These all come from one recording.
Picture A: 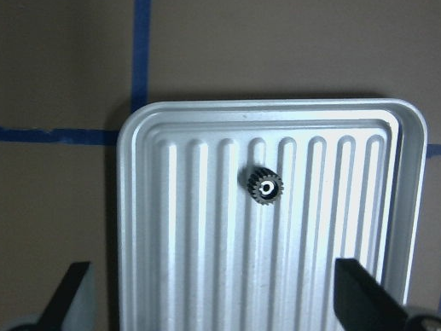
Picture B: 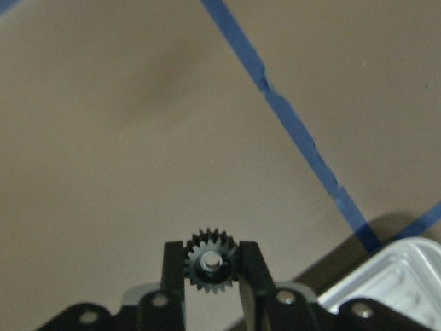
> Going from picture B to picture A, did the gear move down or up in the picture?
Up
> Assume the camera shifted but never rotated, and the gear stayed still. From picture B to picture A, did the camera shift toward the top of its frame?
No
